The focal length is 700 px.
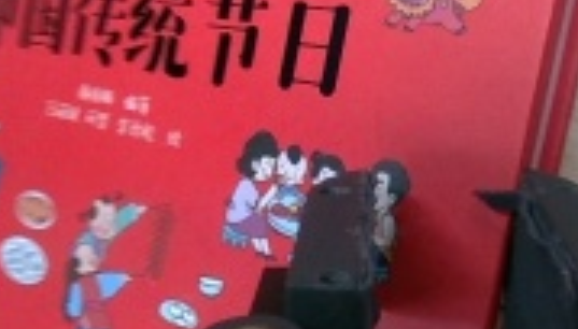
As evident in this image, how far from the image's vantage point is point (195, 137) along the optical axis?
6.26 inches

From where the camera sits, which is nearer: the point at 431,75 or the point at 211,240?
the point at 431,75

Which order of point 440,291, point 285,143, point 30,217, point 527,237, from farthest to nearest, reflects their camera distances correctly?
point 30,217
point 285,143
point 440,291
point 527,237

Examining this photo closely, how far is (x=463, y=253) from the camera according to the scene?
0.106 m

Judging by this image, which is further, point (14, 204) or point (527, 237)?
point (14, 204)

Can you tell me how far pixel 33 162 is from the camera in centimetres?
19.2

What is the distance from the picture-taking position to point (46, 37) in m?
0.192

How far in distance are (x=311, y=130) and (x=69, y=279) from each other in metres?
0.084

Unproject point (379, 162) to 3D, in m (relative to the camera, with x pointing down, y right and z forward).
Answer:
(0.000, 0.016, 0.120)

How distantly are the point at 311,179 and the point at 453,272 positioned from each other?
0.035 meters

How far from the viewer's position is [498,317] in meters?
0.105

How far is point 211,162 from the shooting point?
6.03 inches

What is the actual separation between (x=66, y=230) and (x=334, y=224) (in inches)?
4.47

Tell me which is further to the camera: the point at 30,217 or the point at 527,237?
the point at 30,217

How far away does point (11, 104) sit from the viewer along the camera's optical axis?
0.198 meters

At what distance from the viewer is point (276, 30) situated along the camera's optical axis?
5.88 inches

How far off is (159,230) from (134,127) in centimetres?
2.6

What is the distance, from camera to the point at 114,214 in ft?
0.570

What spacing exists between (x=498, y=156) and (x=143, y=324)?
0.099 m

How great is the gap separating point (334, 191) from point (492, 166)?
0.025 m

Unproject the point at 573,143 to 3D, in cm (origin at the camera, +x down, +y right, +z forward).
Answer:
(-0.4, 5.3, 12.5)

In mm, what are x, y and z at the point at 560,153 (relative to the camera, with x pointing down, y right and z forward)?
(-2, 49, 123)

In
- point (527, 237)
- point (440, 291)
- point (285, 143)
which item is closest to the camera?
point (527, 237)
